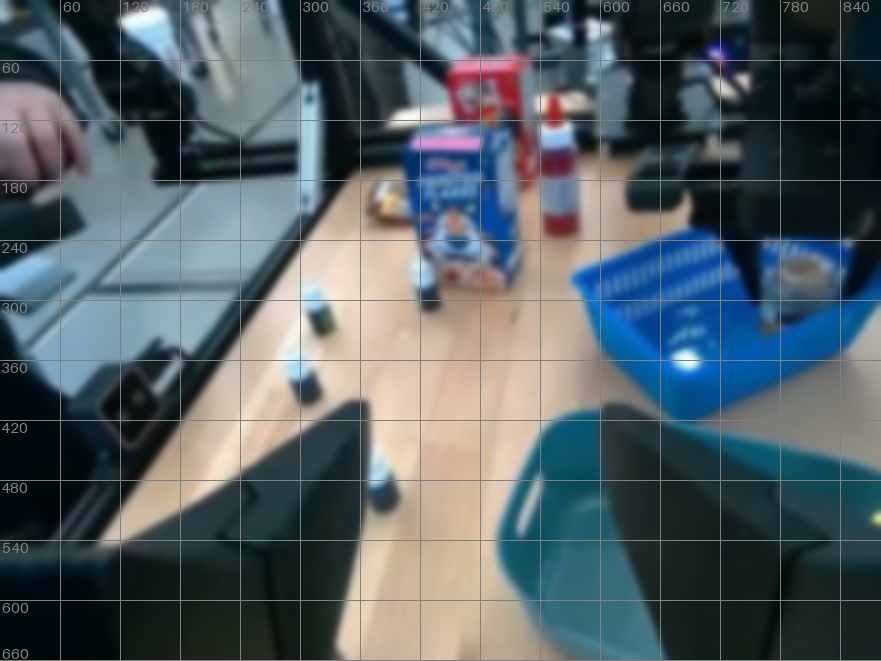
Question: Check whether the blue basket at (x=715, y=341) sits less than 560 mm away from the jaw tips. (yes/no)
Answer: Yes

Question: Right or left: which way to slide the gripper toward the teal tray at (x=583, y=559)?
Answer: Right

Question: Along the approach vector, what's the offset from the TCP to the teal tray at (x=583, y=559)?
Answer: 140 mm

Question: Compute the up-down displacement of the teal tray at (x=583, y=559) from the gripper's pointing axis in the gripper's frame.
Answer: Down: 155 mm

